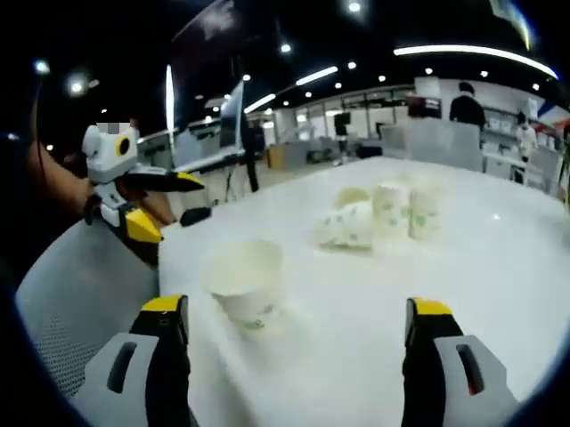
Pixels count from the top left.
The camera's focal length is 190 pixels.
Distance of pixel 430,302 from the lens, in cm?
8.1
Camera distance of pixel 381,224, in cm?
27.7
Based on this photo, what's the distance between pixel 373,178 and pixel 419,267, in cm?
48.7
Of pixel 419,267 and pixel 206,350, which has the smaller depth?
pixel 206,350
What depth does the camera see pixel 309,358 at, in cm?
12.8
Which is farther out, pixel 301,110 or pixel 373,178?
pixel 301,110
